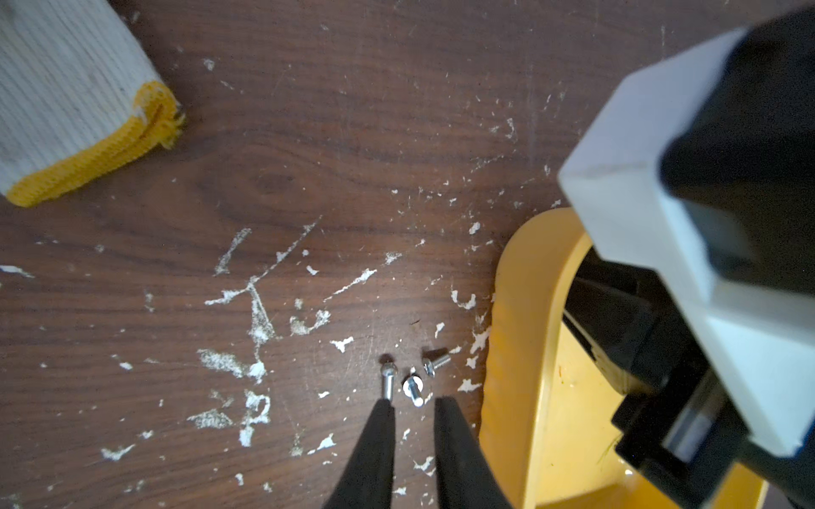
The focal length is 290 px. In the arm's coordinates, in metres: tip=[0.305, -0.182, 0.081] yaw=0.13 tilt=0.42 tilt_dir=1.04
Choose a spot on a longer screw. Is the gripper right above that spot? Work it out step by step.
Longer screw: pixel (389, 368)
Where the gripper would land: (377, 329)
Offset right in the image ~ 0.005 m
Offset up in the image ~ -0.020 m
Image right, in the arm's axes = (cos(yaw), sin(yaw)) = (cos(0.13), sin(0.13)) = (0.992, 0.130)
Image up, in the arm's axes = (-sin(yaw), cos(yaw)) = (-0.130, 0.992)
Move = offset right * image right + offset up * image up = 0.005 * (0.992, 0.130) + (-0.020) * (-0.130, 0.992) = (0.008, -0.019) m
New position = tip + move = (0.305, -0.182) + (0.008, -0.019) = (0.313, -0.201) m
Length of the move = sqrt(0.008**2 + (-0.019)**2) = 0.021 m
Lined up (within 0.02 m)? 0.021 >= 0.02, so no
